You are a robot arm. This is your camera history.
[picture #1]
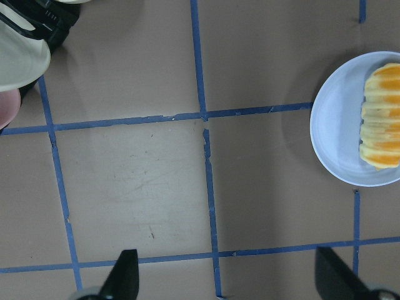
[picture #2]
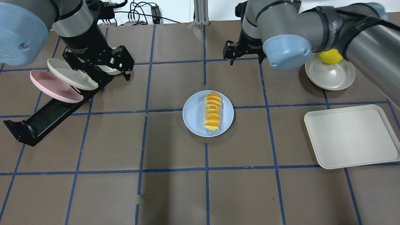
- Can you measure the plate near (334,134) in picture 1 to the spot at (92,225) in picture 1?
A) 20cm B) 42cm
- B
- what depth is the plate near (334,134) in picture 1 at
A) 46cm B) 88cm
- A
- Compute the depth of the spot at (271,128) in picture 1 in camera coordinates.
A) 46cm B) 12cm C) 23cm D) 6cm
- A
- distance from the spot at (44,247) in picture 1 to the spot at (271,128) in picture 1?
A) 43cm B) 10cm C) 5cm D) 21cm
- A
